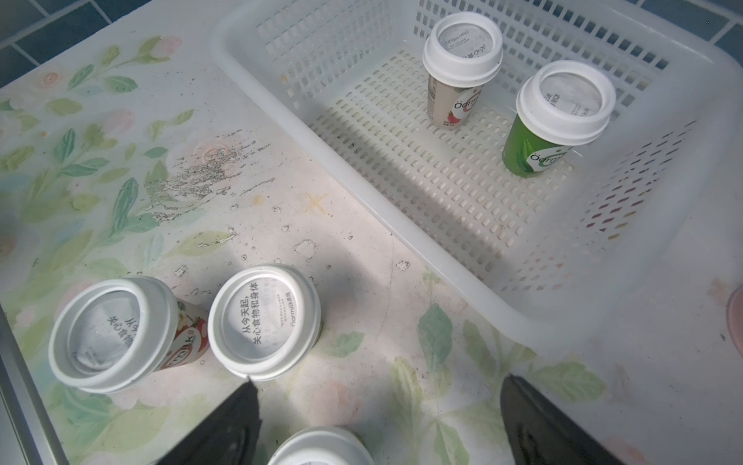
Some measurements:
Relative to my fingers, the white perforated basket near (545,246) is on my right.
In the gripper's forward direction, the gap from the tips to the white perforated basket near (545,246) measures 14.3 cm.
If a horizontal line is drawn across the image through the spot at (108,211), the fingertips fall below it.
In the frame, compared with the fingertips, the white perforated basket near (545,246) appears higher.
